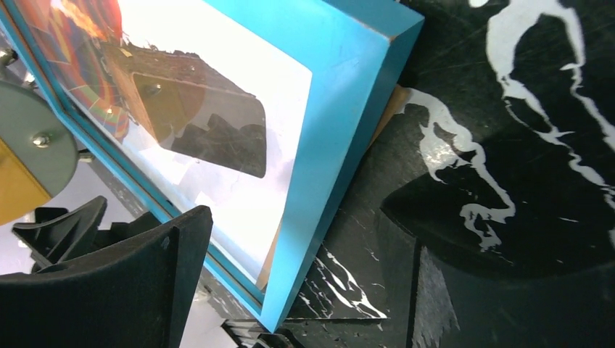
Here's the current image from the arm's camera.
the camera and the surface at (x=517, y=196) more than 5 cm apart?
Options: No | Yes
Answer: Yes
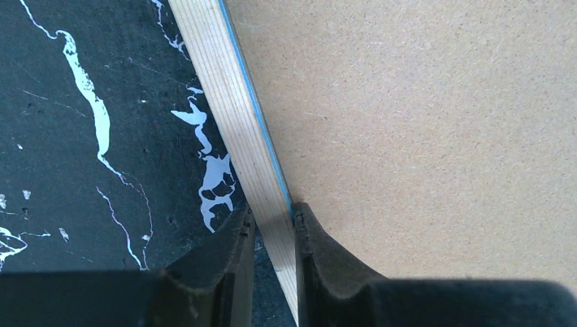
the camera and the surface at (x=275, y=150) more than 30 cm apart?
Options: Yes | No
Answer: No
